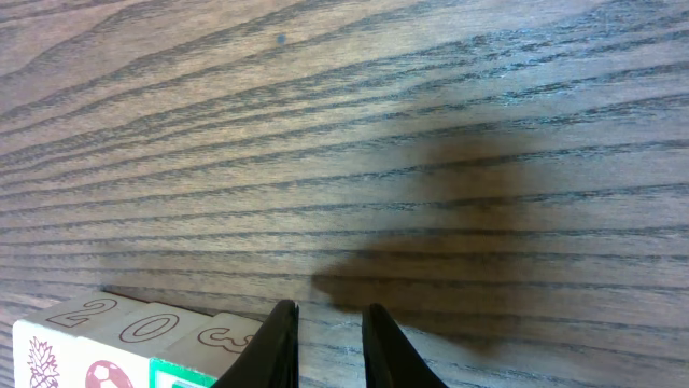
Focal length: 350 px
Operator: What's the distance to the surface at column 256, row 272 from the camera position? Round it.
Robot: 0.12 m
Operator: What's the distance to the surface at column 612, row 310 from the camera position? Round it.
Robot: 0.08 m
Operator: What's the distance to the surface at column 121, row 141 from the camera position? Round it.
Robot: 0.13 m
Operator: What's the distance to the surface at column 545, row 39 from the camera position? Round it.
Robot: 0.08 m
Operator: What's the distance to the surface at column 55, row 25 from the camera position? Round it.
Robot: 0.14 m
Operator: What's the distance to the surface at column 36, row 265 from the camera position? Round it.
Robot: 0.16 m
